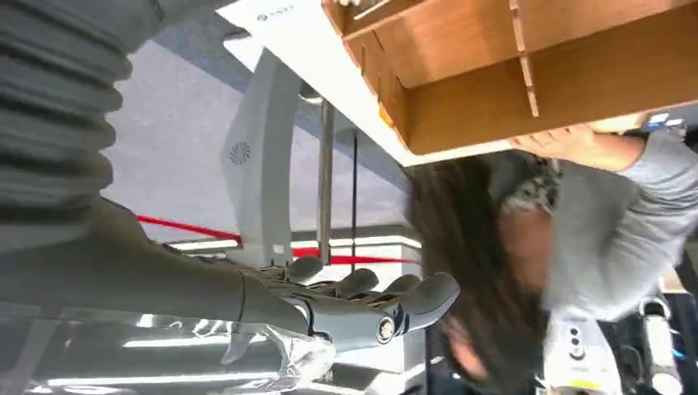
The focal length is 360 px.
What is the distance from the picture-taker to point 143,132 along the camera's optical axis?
2405mm

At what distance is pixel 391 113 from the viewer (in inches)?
10.84

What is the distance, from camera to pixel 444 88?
28.5 cm

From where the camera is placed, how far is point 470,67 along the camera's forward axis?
0.902ft

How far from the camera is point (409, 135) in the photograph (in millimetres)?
294

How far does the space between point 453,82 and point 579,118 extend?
0.308 feet

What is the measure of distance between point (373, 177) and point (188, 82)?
190.9 centimetres

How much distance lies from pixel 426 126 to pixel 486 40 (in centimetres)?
7.3

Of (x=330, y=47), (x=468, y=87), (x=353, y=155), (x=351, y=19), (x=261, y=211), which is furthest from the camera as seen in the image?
(x=353, y=155)

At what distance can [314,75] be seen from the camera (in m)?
0.42

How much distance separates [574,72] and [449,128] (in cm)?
8.9

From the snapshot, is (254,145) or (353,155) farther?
(353,155)

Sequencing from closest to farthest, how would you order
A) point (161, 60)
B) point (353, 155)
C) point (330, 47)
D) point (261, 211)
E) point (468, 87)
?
point (468, 87), point (330, 47), point (261, 211), point (161, 60), point (353, 155)

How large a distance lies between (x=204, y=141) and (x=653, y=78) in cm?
267.8

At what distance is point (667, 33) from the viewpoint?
0.21 m

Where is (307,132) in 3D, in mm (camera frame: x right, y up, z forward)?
(-290, 461, 2450)

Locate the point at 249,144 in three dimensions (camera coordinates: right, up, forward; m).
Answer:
(-0.378, 0.210, 1.347)

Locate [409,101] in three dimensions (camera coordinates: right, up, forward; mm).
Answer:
(50, 83, 299)

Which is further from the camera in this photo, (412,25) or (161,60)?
(161,60)

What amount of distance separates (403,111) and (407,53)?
0.147 ft

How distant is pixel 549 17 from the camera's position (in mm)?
233

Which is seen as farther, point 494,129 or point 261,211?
point 261,211

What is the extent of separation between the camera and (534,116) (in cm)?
24.5
